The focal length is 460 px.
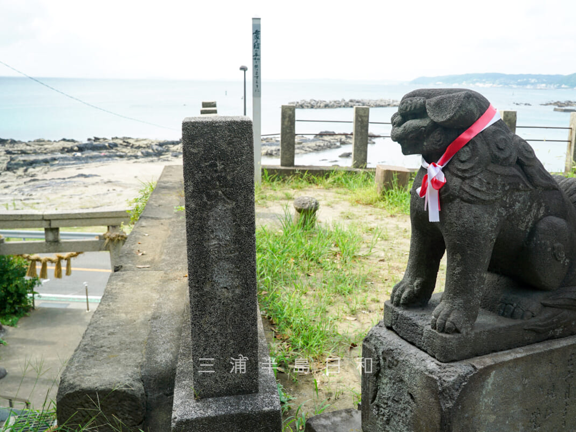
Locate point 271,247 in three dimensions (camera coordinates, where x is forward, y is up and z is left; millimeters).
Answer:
(4503, -302, 163)

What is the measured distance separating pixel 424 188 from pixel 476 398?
0.80m

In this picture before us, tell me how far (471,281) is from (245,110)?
6915mm

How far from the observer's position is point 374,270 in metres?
4.42

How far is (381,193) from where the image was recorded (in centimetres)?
712

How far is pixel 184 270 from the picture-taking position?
3720mm

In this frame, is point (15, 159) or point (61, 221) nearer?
point (61, 221)

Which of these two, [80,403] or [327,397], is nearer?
[80,403]

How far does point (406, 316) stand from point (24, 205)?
14.3m

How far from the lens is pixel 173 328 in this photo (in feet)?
9.11

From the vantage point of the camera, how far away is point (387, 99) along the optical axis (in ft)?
114

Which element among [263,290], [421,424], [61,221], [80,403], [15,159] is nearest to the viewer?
[421,424]

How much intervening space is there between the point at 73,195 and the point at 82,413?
15.4 m

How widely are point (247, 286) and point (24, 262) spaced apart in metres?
10.9

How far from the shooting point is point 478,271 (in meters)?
1.69

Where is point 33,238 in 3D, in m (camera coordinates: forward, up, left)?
(10.27, -0.51, 5.68)

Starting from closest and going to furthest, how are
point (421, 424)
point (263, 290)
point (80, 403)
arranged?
point (421, 424)
point (80, 403)
point (263, 290)

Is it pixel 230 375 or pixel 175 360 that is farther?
pixel 175 360

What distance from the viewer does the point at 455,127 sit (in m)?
1.66

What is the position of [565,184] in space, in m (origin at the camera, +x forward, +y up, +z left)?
(2.03, 0.14, -1.22)

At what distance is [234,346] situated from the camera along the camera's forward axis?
1908mm

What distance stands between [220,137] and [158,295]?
1.91 metres

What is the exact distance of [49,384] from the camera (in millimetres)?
7949
